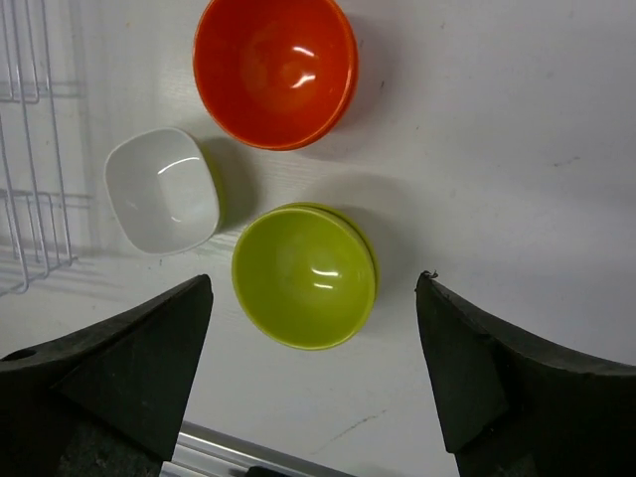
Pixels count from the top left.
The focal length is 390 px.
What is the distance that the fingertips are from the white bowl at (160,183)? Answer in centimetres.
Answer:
27.2
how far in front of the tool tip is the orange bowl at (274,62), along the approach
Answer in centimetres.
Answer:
20.8
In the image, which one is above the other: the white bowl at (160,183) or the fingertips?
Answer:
the white bowl at (160,183)
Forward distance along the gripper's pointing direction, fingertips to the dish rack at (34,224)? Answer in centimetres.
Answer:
19.8
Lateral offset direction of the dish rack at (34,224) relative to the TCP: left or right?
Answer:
left
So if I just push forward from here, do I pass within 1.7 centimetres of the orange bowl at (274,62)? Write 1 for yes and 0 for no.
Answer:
0
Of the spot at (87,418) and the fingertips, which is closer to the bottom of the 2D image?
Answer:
the spot at (87,418)
